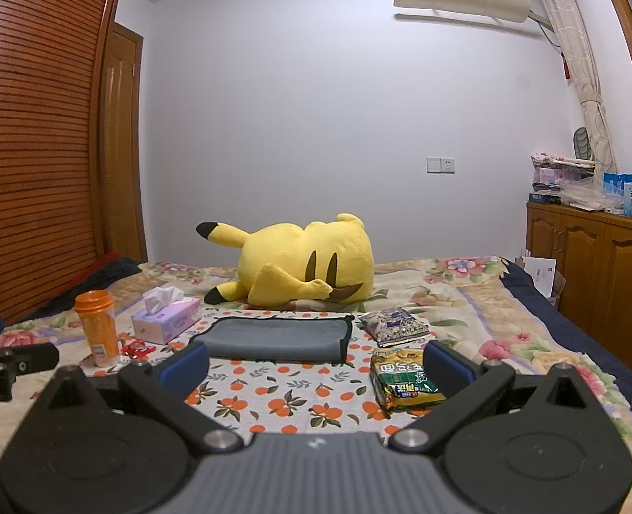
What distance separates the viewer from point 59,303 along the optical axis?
741 millimetres

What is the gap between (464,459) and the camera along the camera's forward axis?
0.04 m

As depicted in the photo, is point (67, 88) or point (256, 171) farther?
point (256, 171)

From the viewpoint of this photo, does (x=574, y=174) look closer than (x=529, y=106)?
Yes

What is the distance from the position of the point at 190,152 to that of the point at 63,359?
5.746 ft

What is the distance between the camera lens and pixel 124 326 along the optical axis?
699 mm

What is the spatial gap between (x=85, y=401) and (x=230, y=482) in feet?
0.15

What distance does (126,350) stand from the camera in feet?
1.85

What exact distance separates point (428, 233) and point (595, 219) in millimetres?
1016

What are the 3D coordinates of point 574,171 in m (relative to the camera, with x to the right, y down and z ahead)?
(1.469, -0.501, 1.367)

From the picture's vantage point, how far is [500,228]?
5.905ft

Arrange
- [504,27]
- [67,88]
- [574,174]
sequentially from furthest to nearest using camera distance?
[504,27], [574,174], [67,88]

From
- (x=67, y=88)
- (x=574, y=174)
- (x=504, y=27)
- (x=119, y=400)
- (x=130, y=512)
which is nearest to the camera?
(x=130, y=512)

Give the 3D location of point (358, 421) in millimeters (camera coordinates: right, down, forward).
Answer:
(57, 217, 389)

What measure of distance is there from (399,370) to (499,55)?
7.031 ft

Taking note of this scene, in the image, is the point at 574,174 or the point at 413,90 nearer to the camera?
the point at 574,174

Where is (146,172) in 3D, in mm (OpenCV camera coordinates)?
(-1220, -617, 2058)

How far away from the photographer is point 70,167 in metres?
0.88

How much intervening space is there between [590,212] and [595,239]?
0.452 feet

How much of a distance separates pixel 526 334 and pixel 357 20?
199.8 centimetres

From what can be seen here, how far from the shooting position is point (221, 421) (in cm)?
38.8

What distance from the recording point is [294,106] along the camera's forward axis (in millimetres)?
1841

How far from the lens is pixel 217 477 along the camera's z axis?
4.3cm
